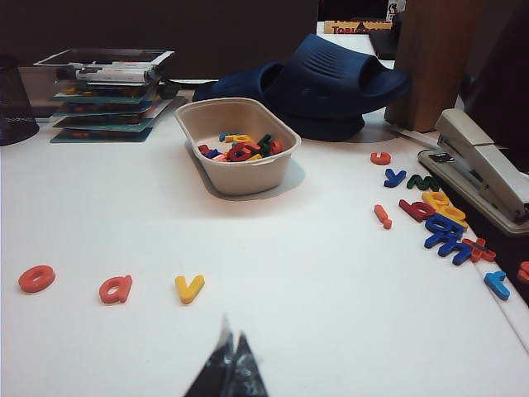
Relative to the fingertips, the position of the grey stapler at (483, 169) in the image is higher.
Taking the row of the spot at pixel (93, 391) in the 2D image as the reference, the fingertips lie above it.
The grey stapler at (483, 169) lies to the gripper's right.
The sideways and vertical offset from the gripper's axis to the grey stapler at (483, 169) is 21.4 centimetres to the right and 8.9 centimetres down.
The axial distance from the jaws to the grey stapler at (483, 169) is 27.2 centimetres.
